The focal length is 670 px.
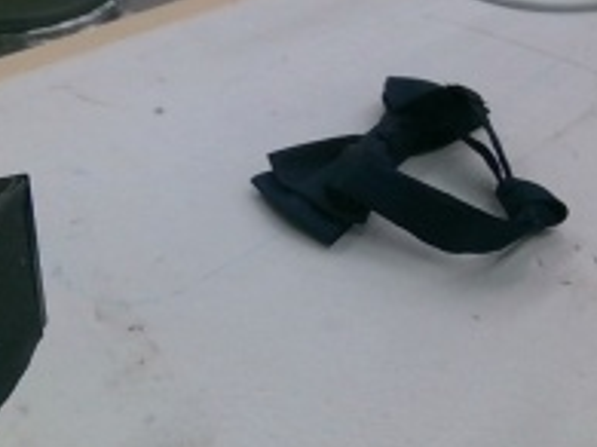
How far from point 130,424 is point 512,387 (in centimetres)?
11.3

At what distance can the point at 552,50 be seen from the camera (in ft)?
1.229

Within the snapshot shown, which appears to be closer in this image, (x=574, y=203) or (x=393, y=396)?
(x=393, y=396)

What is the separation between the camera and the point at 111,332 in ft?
0.734

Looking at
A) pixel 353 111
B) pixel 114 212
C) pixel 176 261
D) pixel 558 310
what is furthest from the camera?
pixel 353 111

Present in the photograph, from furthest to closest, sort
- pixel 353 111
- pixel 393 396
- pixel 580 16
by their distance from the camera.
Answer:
pixel 580 16, pixel 353 111, pixel 393 396

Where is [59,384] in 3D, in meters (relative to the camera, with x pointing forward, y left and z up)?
(0.208, 0.074, -0.049)

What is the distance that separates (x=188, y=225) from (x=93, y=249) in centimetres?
3.8

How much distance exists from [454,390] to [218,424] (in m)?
0.070

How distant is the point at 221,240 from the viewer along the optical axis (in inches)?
10.18

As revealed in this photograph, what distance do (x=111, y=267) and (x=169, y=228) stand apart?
0.094 ft

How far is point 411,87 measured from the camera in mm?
311

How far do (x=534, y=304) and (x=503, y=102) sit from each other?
0.138 meters

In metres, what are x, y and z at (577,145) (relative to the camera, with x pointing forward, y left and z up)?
(0.300, -0.126, 0.036)

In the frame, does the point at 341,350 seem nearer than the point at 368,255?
Yes

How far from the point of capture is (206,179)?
289 mm

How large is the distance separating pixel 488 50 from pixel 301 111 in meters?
0.125

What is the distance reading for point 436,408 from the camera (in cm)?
19.9

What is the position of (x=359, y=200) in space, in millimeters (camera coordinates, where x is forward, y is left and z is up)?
(247, -22, 9)

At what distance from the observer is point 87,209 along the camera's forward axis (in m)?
0.275

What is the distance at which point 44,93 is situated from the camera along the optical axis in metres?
0.353

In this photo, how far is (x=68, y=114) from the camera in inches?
13.13

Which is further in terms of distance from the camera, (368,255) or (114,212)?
(114,212)
